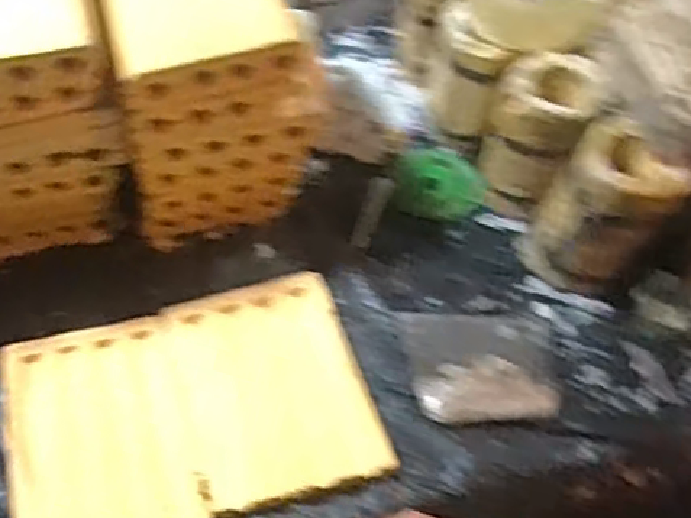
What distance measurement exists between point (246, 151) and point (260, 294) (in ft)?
0.464

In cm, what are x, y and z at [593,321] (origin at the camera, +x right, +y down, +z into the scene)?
(22.9, 5.8, 85.8)

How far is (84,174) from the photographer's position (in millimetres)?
770

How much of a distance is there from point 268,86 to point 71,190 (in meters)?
0.226

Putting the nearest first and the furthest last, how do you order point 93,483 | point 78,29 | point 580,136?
point 78,29 < point 93,483 < point 580,136

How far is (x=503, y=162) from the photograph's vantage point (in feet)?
3.007

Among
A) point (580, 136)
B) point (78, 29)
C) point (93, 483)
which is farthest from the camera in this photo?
point (580, 136)

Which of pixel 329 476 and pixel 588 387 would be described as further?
pixel 588 387

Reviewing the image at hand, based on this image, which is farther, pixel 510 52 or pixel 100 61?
pixel 510 52

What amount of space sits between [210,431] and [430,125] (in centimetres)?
44.2

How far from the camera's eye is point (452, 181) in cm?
95.0

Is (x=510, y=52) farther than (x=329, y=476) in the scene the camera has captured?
Yes

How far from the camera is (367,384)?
78.1 cm

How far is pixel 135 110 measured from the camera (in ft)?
2.261

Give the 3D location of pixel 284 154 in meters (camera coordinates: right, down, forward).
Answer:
(-0.059, -0.100, 0.795)

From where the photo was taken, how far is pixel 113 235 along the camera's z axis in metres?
0.871

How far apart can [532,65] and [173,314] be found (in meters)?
0.414

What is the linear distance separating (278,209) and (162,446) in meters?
0.281

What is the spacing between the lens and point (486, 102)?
85.1 cm

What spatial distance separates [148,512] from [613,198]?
0.475 metres

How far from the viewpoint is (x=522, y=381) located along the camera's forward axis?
80.1 centimetres

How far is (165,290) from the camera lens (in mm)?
835

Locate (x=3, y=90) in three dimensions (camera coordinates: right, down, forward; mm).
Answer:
(-276, -136, 635)
